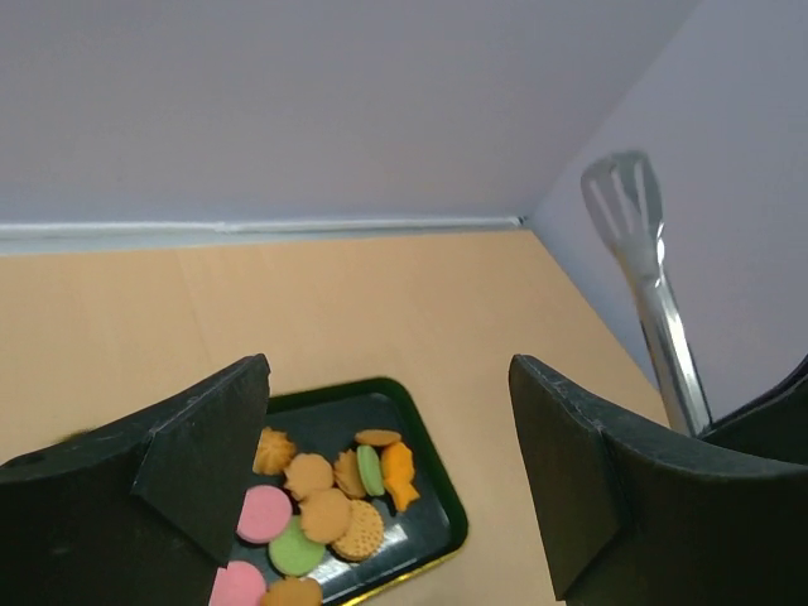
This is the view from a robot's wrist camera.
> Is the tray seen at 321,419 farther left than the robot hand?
yes
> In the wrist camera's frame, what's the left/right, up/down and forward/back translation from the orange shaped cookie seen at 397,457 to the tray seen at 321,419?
7.2 centimeters left, 3.1 centimeters up and 1.8 centimeters forward
